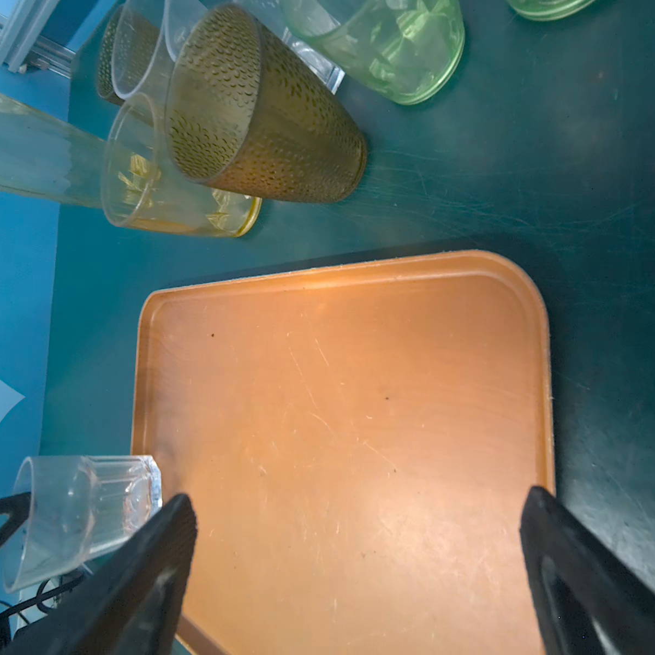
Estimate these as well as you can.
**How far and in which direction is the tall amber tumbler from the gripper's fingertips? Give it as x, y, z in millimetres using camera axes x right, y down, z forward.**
(-36, -118, 68)

